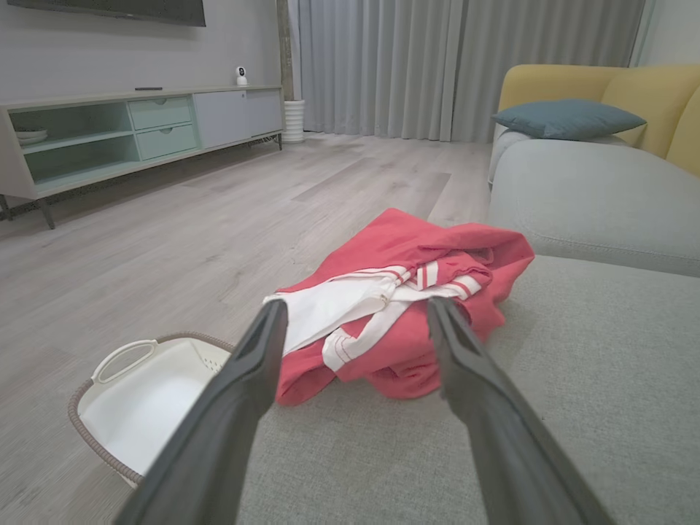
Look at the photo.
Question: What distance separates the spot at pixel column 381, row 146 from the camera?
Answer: 3.34 m

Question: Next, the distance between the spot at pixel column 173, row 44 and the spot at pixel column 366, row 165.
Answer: 1.48 m

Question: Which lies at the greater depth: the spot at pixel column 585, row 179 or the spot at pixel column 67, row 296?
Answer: the spot at pixel column 67, row 296

